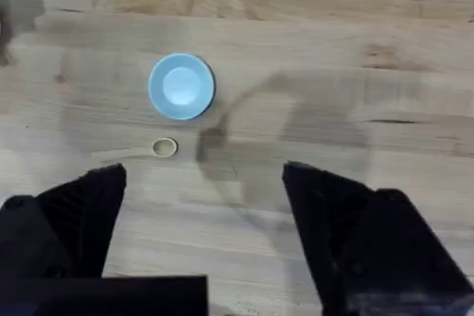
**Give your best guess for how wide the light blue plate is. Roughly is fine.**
Around 8 centimetres across.

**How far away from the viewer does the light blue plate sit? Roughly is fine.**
The depth is 41 centimetres.

